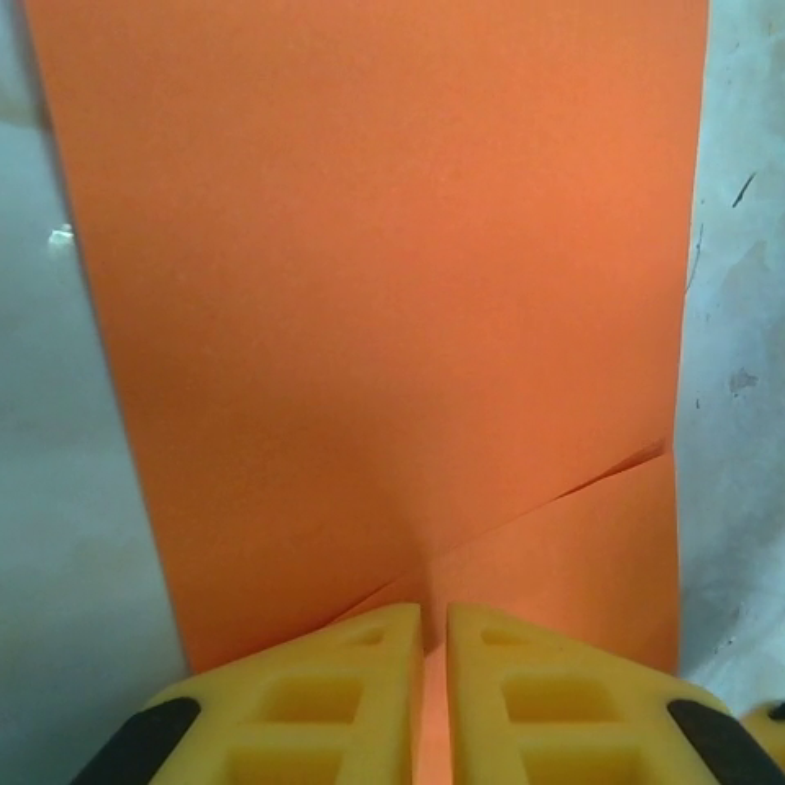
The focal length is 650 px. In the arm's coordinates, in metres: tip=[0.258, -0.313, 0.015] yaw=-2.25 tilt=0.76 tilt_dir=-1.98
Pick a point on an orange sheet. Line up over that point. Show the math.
Orange sheet: at (391, 278)
Spot straight below the gripper: (421, 625)
Error right in the picture ≈ -0.005 m
Error up in the picture ≈ 0.050 m
Picture right, in the arm's axes = (cos(yaw), sin(yaw)) = (cos(-2.25), sin(-2.25)) = (-0.628, -0.778)
Picture up, in the arm's axes = (-sin(yaw), cos(yaw)) = (0.778, -0.628)
Move = error right × picture right + error up × picture up = -0.005 × (-0.628, -0.778) + 0.050 × (0.778, -0.628) = (0.042, -0.028) m
Target = tip + move = (0.258, -0.313) + (0.042, -0.028) = (0.300, -0.341) m
Length of the move = √(0.042² + (-0.028)²) = 0.050 m
Lined up already (within 0.02 m)? 0.050 ≥ 0.02, so no
